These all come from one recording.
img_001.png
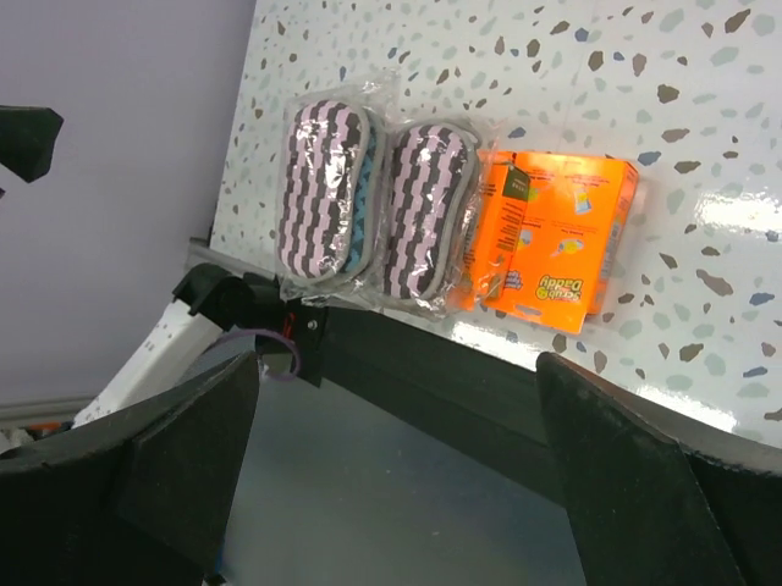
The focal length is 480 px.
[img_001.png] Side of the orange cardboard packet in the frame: right.
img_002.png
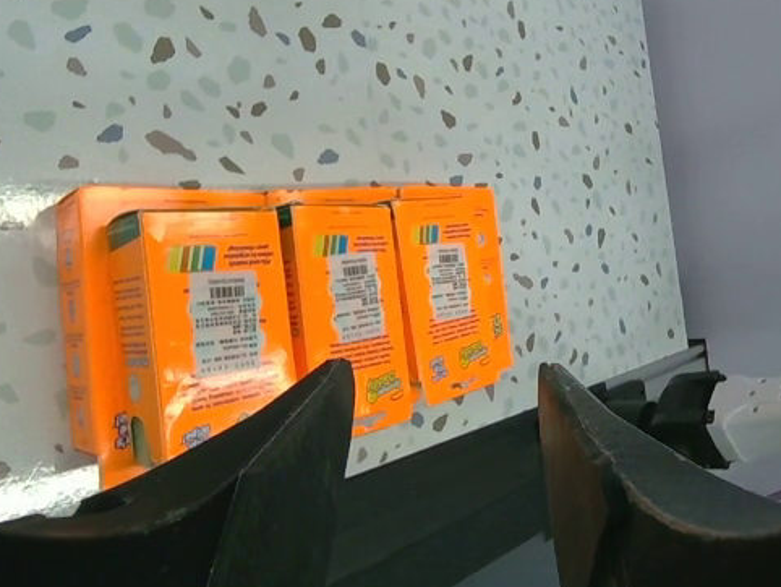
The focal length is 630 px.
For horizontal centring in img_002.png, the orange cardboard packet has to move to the right.
